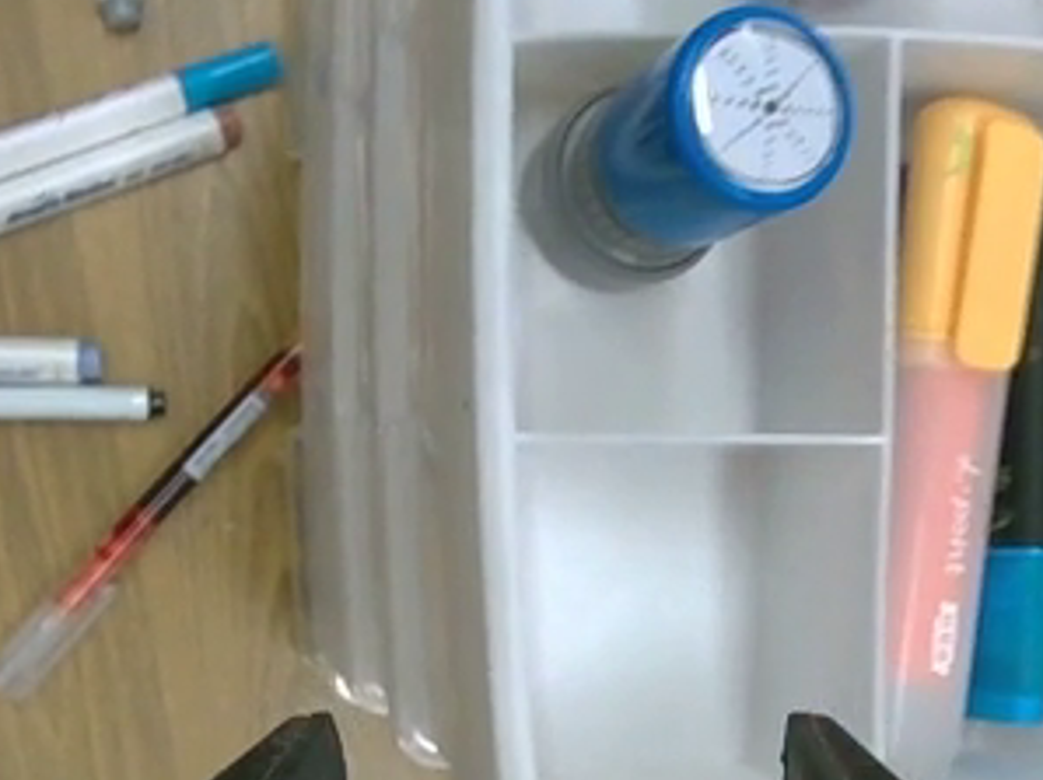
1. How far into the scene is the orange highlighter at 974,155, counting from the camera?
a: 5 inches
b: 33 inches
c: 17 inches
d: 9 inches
d: 9 inches
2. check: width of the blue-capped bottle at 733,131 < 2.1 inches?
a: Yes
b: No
a: Yes
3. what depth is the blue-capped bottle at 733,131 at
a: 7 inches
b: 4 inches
a: 7 inches
